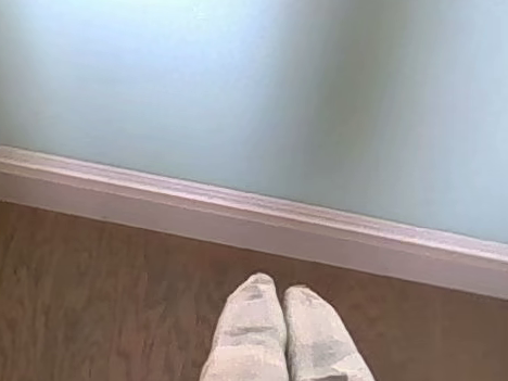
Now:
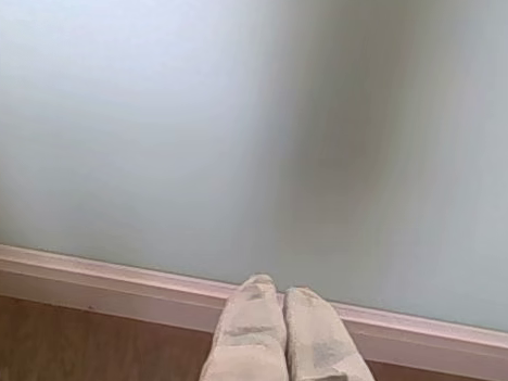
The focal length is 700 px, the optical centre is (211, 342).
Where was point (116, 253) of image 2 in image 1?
[130, 158]
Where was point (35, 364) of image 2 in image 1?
[52, 265]
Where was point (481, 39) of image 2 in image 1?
out of view
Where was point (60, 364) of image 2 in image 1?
[75, 266]
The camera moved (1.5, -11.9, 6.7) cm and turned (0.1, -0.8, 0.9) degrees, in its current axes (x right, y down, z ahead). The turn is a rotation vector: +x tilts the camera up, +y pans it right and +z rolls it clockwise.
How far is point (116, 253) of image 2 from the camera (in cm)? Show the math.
In image 1: (130, 158)
Lens distortion: small
Without the rotation = (130, 158) rotated by (-0.1, 0.8, -0.9) degrees = (137, 161)
Parallax in y = 161 − 253 = -92 px
Pixels from centre = 161 − 342 = -181 px
Depth = (focal length × move down − pixels from centre × move ahead) / parallax = (700 × (-11.9) − (-181) × 6.7) / (-92) = (-8330 − (-1212.7)) / (-92) = -7117.3 / (-92) = 77.4 cm
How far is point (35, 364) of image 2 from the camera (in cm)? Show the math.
In image 1: (52, 265)
Lens distortion: small
Without the rotation = (52, 265) rotated by (-0.1, 0.8, -0.9) degrees = (61, 269)
Parallax in y = 269 − 364 = -95 px
Pixels from centre = 269 − 342 = -73 px
Depth = (focal length × move down − pixels from centre × move ahead) / parallax = (700 × (-11.9) − (-73) × 6.7) / (-95) = (-8330 − (-489.1)) / (-95) = -7840.9 / (-95) = 82.5 cm
